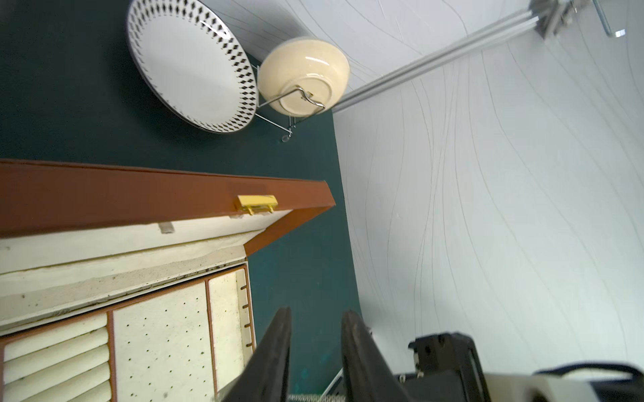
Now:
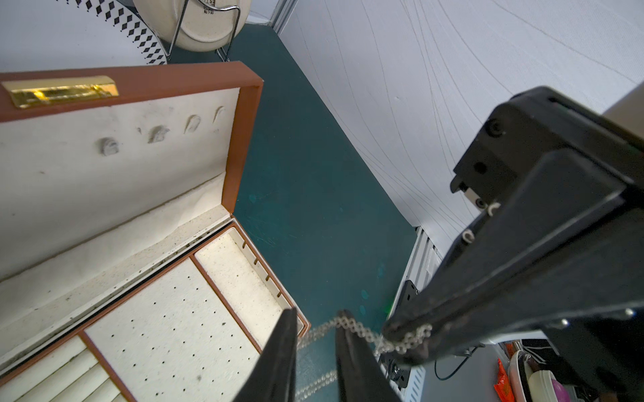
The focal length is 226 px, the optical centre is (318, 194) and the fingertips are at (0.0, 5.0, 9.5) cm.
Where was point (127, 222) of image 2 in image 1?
[191, 243]
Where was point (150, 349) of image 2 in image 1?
[145, 350]
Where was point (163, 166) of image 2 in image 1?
[241, 222]
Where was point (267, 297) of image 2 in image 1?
[237, 341]
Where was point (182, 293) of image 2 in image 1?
[186, 311]
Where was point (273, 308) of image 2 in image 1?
[237, 354]
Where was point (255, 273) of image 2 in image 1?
[238, 315]
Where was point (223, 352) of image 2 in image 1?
[191, 379]
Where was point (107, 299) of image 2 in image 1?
[137, 290]
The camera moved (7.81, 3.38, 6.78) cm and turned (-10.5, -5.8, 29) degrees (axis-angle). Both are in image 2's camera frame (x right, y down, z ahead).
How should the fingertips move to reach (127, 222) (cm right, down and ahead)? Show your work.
In image 1: (191, 243)
Lens distortion: small
Without the rotation = (191, 243) rotated by (10.5, 5.8, -29) degrees = (249, 246)
Parallax in x = 249 - 127 = 122 px
Pixels from centre = 249 - 318 = -69 px
Depth = (focal length * move right - pixels from centre * move ahead) / parallax = (226 * 7.81 - (-69) * 6.78) / 122 = (1765.06 - (-467.82)) / 122 = 2232.88 / 122 = 18.3 cm
Right of the camera = (x - centre x) * depth / focal length = (127 - 318) * 18.3 / 226 = -15.5 cm
Down from the camera = (y - centre y) * depth / focal length = (222 - 194) * 18.3 / 226 = 2.3 cm
Offset = (right, down, depth) - fingertips = (-15.5, 2.3, 18.3) - (0.0, 5.0, 9.5) = (-15.5, -2.7, 8.8) cm
Between the fingers? no
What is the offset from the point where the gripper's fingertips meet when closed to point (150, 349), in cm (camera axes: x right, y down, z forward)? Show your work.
In image 1: (145, 350)
Lens distortion: small
Without the rotation = (145, 350) rotated by (10.5, 5.8, -29) degrees = (265, 337)
Parallax in x = 265 - 150 = 115 px
Pixels from centre = 265 - 318 = -53 px
Depth = (focal length * move right - pixels from centre * move ahead) / parallax = (226 * 7.81 - (-53) * 6.78) / 115 = (1765.06 - (-359.34)) / 115 = 2124.4 / 115 = 18.5 cm
Right of the camera ≈ -13.8 cm
Down from the camera ≈ 11.9 cm
Offset = (right, down, depth) - fingertips = (-13.8, 11.9, 18.5) - (0.0, 5.0, 9.5) = (-13.8, 6.9, 9.0) cm
Between the fingers? no
